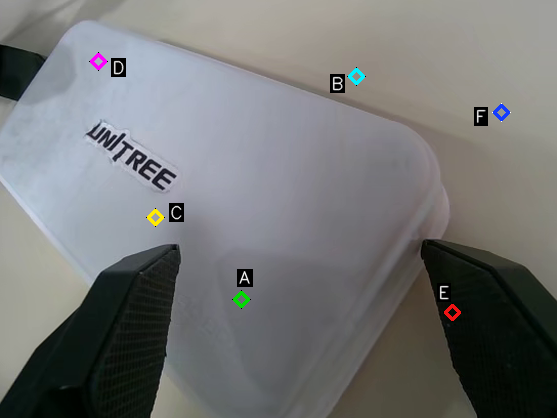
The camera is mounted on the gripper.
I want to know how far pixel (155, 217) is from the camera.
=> 12.3 cm.
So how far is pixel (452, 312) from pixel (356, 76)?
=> 8.1 cm.
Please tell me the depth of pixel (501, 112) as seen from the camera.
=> 10.5 cm.
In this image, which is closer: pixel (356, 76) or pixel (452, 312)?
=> Pixel (452, 312).
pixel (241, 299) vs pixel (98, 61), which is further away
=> Pixel (98, 61).
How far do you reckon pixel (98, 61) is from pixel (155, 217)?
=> 9.2 cm.
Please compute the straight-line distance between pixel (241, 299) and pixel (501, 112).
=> 8.2 cm.
